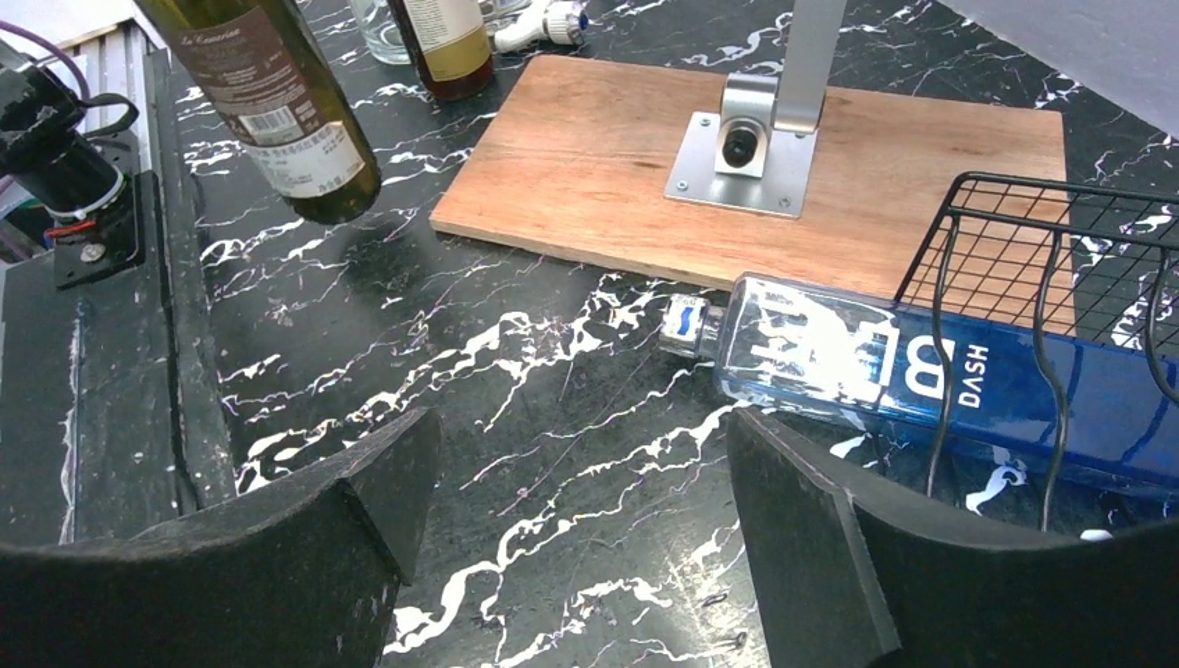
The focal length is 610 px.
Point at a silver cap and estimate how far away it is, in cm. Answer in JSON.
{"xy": [681, 327], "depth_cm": 32.9}
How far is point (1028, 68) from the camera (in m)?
0.502
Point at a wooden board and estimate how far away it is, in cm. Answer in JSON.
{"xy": [554, 194], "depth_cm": 46.8}
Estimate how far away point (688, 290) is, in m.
0.421
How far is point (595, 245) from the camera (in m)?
0.434
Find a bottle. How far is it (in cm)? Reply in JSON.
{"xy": [244, 45], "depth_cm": 32.6}
